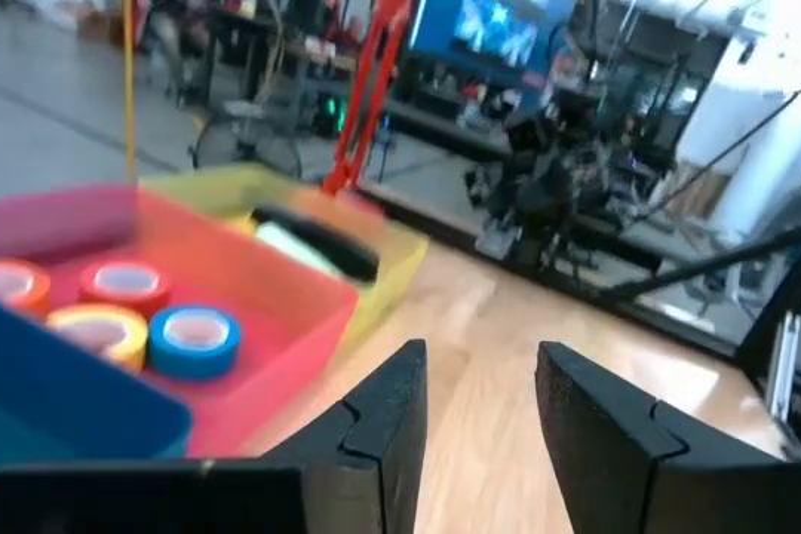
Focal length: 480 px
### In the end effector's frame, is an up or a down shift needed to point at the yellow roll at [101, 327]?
Down.

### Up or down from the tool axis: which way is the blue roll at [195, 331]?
Down.

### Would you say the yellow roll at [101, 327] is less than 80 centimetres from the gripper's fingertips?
Yes.

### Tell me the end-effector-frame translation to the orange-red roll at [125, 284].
25.5 centimetres to the left, 8.2 centimetres down, 25.4 centimetres forward.

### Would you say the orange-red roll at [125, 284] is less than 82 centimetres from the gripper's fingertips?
Yes.

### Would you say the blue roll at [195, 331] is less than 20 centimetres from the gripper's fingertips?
No.

